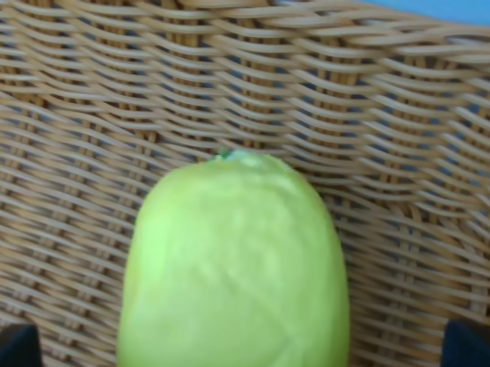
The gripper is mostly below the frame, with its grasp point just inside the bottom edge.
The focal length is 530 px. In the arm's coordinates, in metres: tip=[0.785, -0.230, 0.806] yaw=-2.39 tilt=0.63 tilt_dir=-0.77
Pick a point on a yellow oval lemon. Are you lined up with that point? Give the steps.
Yellow oval lemon: at (235, 300)
Going straight down, the gripper lands at: (247, 350)
Error right in the image ≈ -0.003 m
Error up in the image ≈ 0.011 m
Image right, in the arm's axes = (cos(yaw), sin(yaw)) = (cos(-2.39), sin(-2.39)) = (-0.731, -0.683)
Image up, in the arm's axes = (-sin(yaw), cos(yaw)) = (0.683, -0.731)
Move = error right × image right + error up × image up = -0.003 × (-0.731, -0.683) + 0.011 × (0.683, -0.731) = (0.010, -0.006) m
Target = tip + move = (0.785, -0.230) + (0.010, -0.006) = (0.795, -0.236) m
Distance to move = √(0.010² + (-0.006)²) = 0.012 m
Lined up (within 0.02 m)? 0.012 < 0.02, so yes
